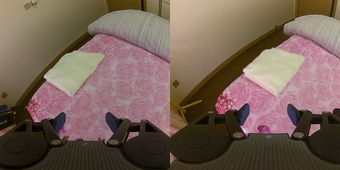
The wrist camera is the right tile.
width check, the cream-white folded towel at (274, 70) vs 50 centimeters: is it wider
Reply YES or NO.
NO
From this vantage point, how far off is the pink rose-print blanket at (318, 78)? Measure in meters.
~0.558 meters
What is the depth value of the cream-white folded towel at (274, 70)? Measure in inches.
~20.9 inches
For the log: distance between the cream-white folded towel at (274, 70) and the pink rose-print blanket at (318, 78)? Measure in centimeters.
~26.8 centimeters
